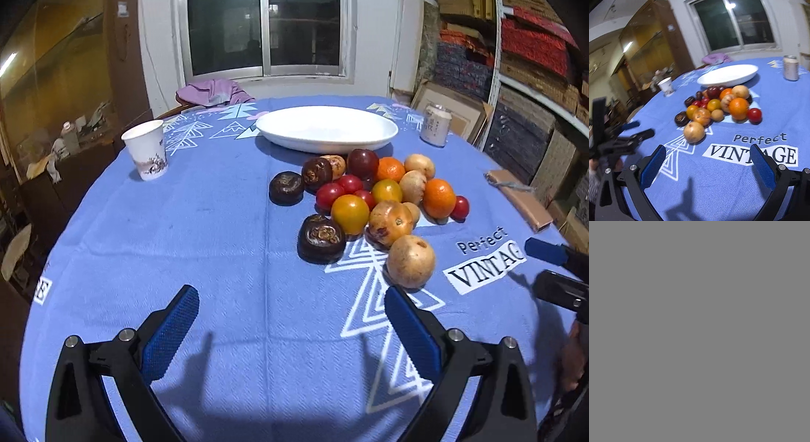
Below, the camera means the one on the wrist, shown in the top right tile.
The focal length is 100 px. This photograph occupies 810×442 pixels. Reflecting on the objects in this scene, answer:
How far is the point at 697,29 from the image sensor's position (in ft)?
4.209

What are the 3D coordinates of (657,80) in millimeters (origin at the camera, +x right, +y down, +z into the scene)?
(-642, -462, 1468)

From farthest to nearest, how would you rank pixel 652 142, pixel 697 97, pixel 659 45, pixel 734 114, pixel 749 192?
pixel 659 45
pixel 697 97
pixel 652 142
pixel 734 114
pixel 749 192

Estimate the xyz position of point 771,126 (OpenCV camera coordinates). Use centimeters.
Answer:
(14.3, 3.0, 17.0)

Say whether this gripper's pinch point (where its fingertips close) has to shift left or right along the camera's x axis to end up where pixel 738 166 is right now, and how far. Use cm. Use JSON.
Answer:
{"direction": "right", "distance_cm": 4.6}

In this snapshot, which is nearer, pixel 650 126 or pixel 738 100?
pixel 738 100

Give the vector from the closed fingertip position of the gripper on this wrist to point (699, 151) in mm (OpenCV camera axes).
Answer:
(-13, 35, 63)

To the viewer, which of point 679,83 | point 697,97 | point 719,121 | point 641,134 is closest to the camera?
point 641,134

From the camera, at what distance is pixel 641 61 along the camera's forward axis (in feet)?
4.996

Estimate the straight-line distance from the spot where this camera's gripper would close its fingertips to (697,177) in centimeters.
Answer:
6.9

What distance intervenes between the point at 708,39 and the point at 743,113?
5.517 feet

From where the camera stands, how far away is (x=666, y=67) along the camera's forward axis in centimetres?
179.0

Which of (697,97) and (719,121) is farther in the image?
(697,97)

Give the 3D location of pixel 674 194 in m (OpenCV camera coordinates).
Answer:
(-0.046, 0.138, 0.130)

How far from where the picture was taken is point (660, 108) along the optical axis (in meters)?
0.442

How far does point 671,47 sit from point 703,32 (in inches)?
24.31

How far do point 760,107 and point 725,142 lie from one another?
129mm

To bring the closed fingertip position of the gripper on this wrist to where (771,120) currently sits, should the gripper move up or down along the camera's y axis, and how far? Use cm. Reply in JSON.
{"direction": "up", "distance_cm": 2.4}

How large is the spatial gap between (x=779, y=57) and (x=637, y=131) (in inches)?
35.14

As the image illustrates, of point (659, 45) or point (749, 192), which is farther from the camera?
point (659, 45)

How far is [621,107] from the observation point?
3.559 meters

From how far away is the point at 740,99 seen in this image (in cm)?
21.0

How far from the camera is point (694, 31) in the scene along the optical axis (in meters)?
1.260

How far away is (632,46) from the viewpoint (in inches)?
52.67

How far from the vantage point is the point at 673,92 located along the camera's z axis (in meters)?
0.543

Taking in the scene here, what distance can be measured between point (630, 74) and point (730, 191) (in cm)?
428.2

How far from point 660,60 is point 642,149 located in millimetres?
1530
